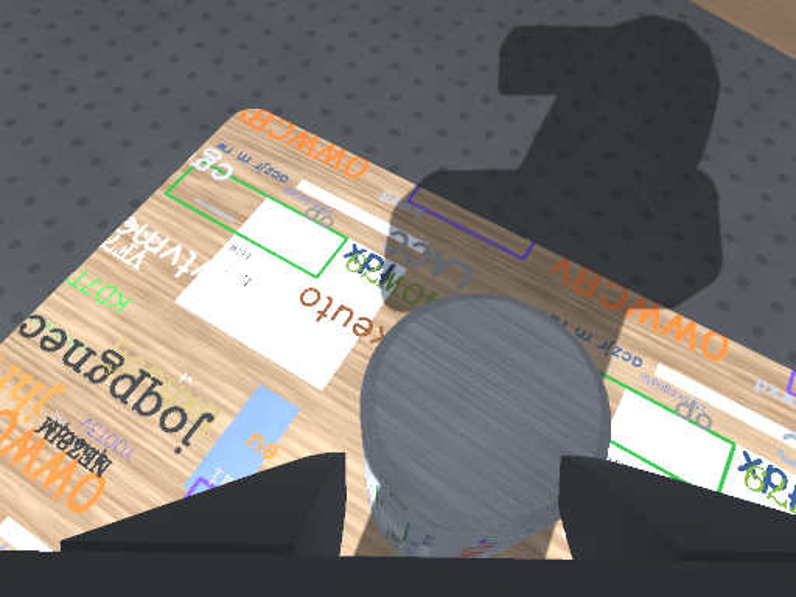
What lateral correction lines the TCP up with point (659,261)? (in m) About 0.124 m to the right, I think.
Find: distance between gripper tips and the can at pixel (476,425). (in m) About 0.017 m.
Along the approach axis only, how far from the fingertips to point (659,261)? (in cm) I'd say 19.2 cm.
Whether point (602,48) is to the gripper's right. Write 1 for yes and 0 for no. 1
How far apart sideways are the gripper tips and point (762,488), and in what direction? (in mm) 147 mm to the right, approximately.
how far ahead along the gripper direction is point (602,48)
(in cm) Close to 29.2 cm.
